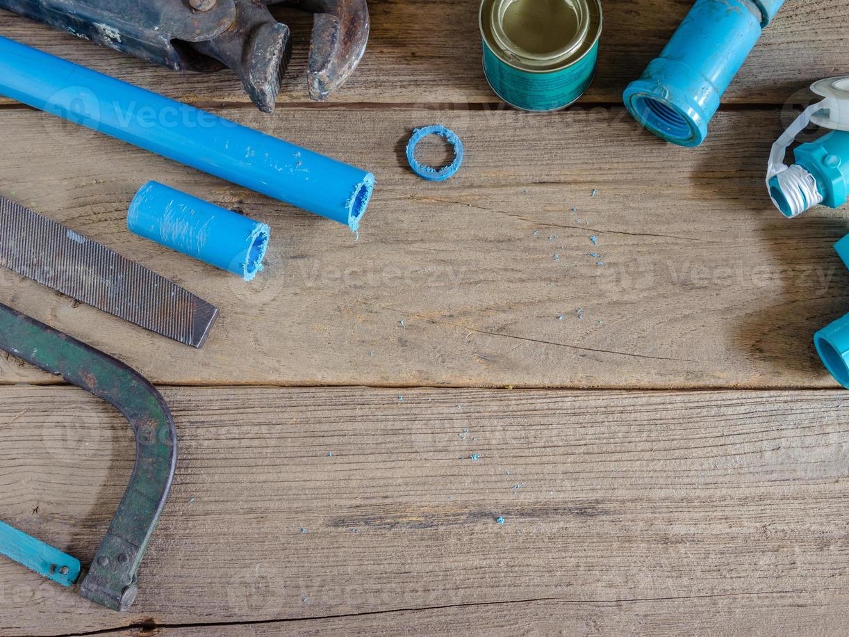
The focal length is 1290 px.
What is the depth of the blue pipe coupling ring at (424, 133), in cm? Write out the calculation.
Opposite edges: (405, 152), (464, 152)
Physical size ≈ 2.3 cm
Size in the image = 464 - 405 = 59 px
Distance = focal length · physical size / size in the image = 1290 · 2.3 / 59 = 50.3 cm
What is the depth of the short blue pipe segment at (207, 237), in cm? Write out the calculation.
Opposite edges: (131, 201), (264, 256)
Physical size ≈ 5.4 cm
Size in the image = √((264 - 131)² + (256 - 201)²) = 144 px
Distance = focal length · physical size / size in the image = 1290 · 5.4 / 144 = 48.4 cm
